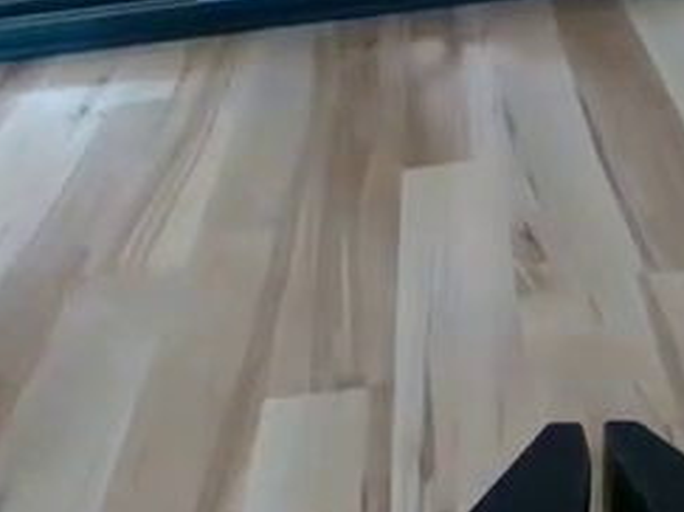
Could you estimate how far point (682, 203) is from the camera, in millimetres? 355 millimetres from the camera.
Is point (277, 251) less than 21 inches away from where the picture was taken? Yes.
